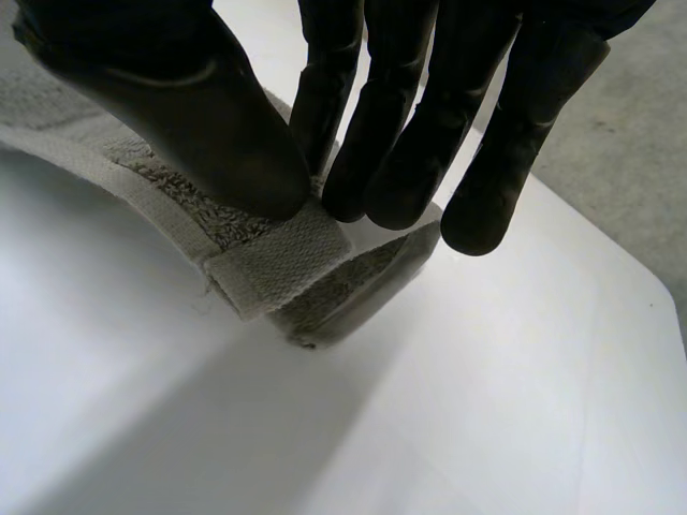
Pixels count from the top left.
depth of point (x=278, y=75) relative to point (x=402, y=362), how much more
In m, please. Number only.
0.200

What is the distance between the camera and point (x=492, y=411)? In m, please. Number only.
0.269

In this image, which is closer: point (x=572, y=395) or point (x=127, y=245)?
point (x=127, y=245)

